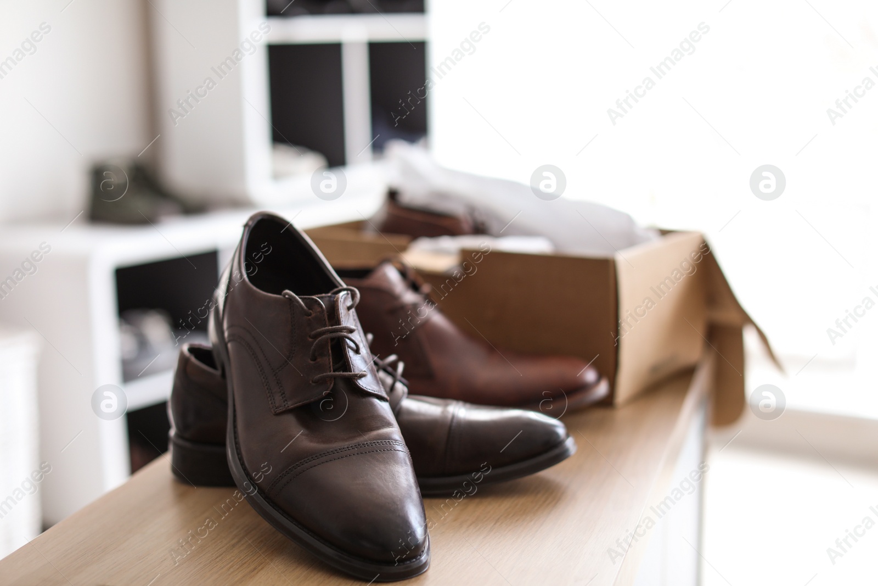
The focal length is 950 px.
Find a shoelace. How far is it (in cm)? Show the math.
Location: (331, 334)
Opposite edges: (329, 291), (339, 378)
Size in the image = √((339 − 329)² + (378 − 291)²) = 88 px
Actual size ≈ 5.8 cm
Distance from the camera = focal length × actual size / size in the image = 950 × 5.8 / 88 = 62.6 cm
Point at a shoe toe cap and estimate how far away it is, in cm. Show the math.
Location: (362, 506)
Opposite edges: (285, 485), (425, 524)
Size in the image = √((425 − 285)² + (524 − 485)²) = 145 px
Actual size ≈ 8.9 cm
Distance from the camera = focal length × actual size / size in the image = 950 × 8.9 / 145 = 58.3 cm
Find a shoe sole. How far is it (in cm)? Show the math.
Location: (437, 486)
Opposite edges: (170, 461), (570, 454)
Size in the image = √((570 − 170)² + (461 − 454)²) = 400 px
Actual size ≈ 29.1 cm
Distance from the camera = focal length × actual size / size in the image = 950 × 29.1 / 400 = 69.1 cm
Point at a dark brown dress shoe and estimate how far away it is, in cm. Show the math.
Location: (421, 425)
Opposite edges: (169, 414), (573, 446)
Size in the image = √((573 − 169)² + (446 − 414)²) = 405 px
Actual size ≈ 29.1 cm
Distance from the camera = focal length × actual size / size in the image = 950 × 29.1 / 405 = 68.3 cm
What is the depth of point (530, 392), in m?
0.783
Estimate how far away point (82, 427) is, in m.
1.240
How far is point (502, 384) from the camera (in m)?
0.783
